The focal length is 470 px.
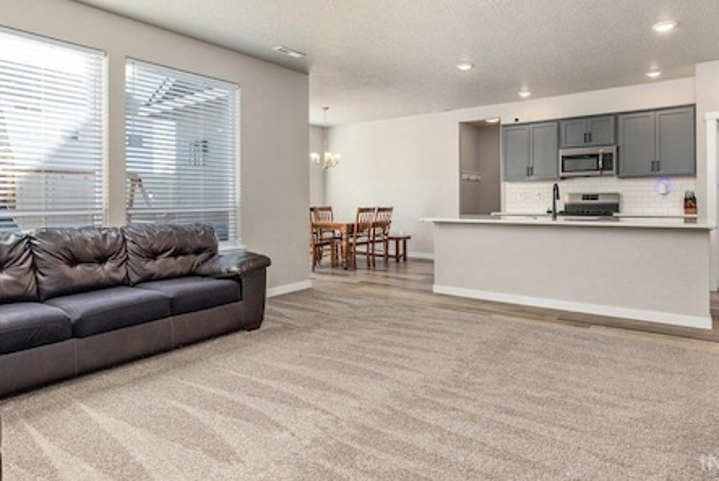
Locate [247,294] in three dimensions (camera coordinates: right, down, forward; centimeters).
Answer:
(-92, 44, 404)

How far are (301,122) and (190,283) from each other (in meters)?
2.79

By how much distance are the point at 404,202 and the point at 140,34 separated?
5.70 m

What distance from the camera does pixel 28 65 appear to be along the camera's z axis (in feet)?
12.0

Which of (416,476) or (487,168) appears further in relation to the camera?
(487,168)

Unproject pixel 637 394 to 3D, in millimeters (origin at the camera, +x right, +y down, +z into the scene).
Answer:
(1577, 861, 2683)

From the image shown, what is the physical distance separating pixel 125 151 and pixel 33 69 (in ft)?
2.95

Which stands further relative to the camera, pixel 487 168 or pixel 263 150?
pixel 487 168

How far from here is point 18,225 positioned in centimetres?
372

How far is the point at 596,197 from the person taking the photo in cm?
677

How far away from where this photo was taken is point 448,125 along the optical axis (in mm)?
8344

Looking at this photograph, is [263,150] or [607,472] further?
[263,150]

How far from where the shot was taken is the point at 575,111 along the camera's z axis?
6881 millimetres

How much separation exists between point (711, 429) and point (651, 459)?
491 mm

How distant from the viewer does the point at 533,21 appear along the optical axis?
160 inches

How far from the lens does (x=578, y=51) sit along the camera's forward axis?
192 inches

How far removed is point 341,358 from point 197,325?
3.81ft

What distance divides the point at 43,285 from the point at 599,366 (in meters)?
3.79

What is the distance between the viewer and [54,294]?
340 cm

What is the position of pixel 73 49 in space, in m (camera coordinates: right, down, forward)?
(-2.34, -1.58, 3.90)

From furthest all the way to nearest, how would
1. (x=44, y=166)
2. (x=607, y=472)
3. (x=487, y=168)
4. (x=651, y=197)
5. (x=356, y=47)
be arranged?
(x=487, y=168) > (x=651, y=197) > (x=356, y=47) > (x=44, y=166) > (x=607, y=472)

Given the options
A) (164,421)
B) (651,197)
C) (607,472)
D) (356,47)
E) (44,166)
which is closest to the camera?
(607,472)

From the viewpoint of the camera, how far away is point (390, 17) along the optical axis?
4013 millimetres
